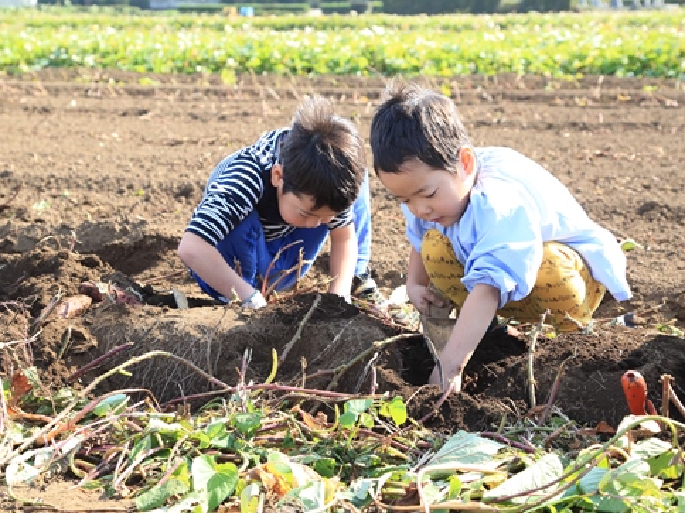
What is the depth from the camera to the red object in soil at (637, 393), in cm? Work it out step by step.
Edge pixels: (628, 370), (645, 415)
True size parallel to the image plane ≈ 11.1 cm
Apparent size = √((645 − 628)² + (415 − 370)²) = 48 px
Focal length ≈ 950 px
Depth = focal length × true size / apparent size = 950 × 11.1 / 48 = 219.7 cm
